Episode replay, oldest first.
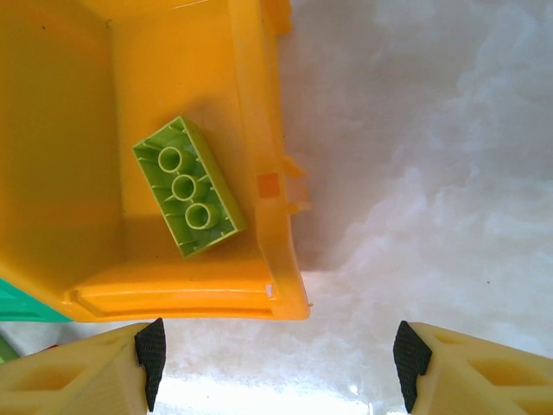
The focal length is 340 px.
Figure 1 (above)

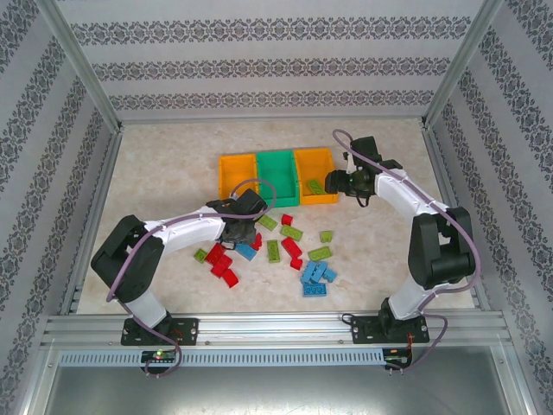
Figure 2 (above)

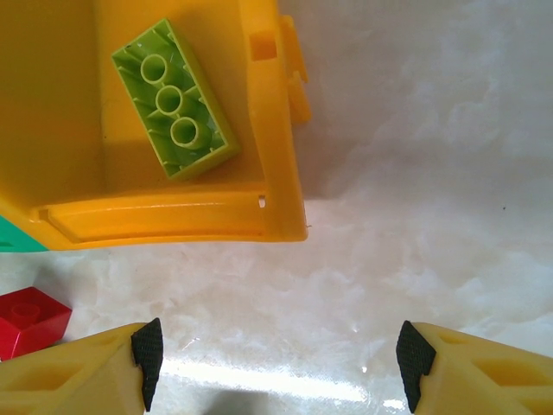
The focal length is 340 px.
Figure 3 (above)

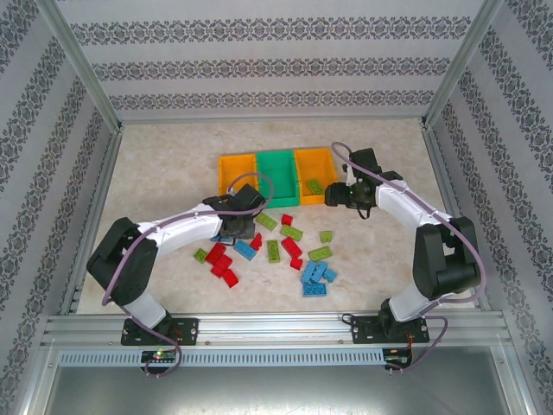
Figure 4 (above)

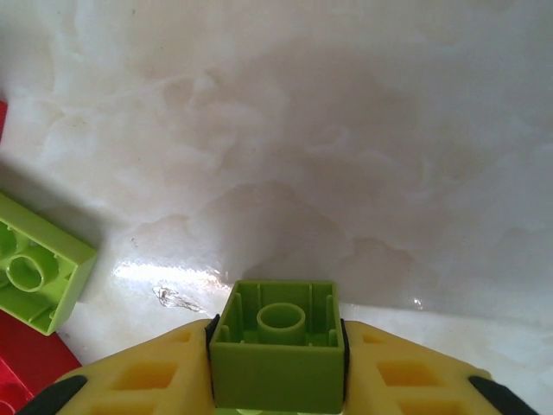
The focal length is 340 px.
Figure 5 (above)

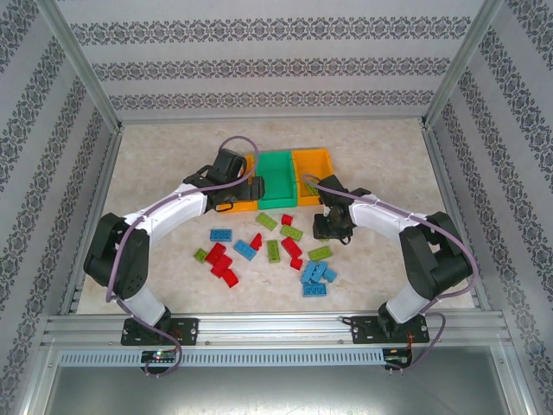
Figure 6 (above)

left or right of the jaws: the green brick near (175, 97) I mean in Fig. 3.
Left
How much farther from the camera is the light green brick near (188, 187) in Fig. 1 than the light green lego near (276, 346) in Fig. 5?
94 mm
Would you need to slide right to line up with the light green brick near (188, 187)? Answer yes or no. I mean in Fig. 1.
No
